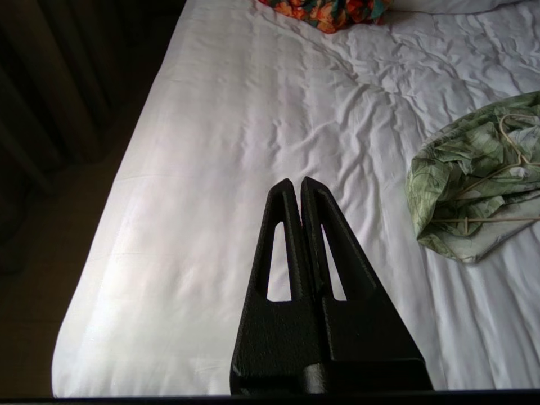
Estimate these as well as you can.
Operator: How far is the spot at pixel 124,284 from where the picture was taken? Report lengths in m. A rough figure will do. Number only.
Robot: 0.52
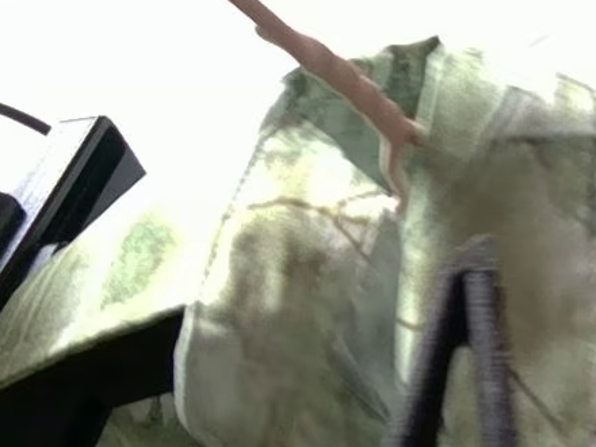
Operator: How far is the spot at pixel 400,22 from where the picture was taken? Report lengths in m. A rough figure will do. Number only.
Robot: 0.70
